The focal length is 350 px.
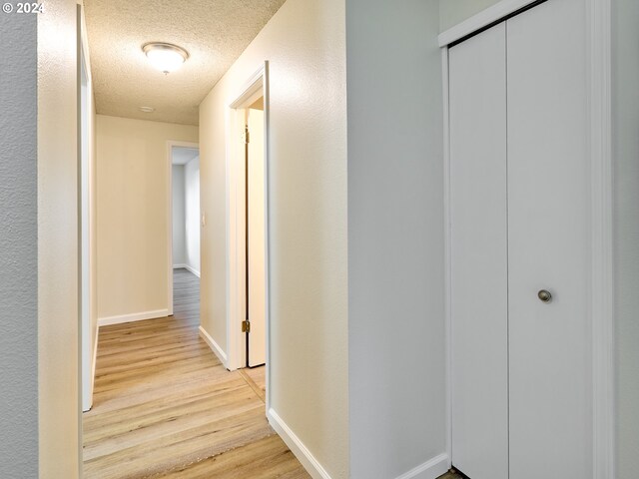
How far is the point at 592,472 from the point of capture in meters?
1.22

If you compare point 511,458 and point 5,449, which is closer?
point 5,449

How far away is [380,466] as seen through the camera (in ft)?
5.05

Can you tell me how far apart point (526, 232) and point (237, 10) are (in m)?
1.95

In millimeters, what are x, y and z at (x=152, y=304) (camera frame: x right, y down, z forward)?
(-2163, 846, 4543)

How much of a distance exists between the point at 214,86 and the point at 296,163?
190 cm

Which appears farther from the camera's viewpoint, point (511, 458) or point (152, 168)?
point (152, 168)

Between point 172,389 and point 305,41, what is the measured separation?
2.50 meters

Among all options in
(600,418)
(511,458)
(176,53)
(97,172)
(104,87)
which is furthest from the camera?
(97,172)

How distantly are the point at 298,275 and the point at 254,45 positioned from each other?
5.31 feet

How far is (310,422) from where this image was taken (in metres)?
1.77

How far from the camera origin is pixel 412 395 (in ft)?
5.36

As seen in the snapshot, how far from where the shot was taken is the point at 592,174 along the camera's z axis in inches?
47.0

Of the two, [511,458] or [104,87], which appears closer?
[511,458]

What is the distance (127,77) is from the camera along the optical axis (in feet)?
9.89

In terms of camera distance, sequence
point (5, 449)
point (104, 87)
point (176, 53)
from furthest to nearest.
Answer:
1. point (104, 87)
2. point (176, 53)
3. point (5, 449)

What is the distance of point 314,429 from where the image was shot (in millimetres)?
1733

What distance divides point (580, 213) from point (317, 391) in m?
1.34

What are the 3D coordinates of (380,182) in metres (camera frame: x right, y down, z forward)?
(0.27, -0.25, 1.53)

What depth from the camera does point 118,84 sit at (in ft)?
10.4

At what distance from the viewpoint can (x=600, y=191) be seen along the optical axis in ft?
3.84

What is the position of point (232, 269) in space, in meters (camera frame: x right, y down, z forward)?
(-0.73, 0.25, 2.92)

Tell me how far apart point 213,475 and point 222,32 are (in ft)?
8.44
